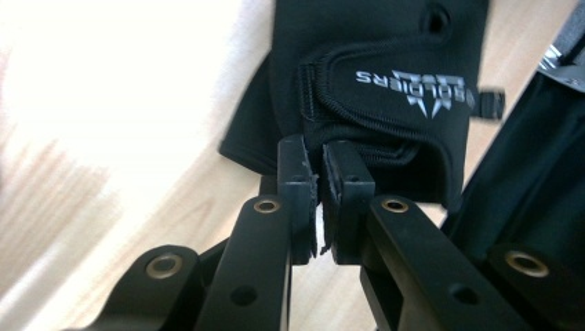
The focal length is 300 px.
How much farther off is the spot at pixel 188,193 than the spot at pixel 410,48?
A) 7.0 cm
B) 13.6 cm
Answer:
A
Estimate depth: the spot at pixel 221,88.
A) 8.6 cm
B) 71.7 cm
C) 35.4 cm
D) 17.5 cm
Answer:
D
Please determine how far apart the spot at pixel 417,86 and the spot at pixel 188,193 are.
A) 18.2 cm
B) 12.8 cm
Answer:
B
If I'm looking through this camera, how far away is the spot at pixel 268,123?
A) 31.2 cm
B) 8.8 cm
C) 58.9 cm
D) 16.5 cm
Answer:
D
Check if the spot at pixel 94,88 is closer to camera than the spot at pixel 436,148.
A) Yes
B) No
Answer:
B
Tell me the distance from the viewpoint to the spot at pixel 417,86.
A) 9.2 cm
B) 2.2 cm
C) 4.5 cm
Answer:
A
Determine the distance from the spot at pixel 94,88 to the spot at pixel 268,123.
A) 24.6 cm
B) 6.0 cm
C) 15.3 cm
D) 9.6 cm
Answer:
D
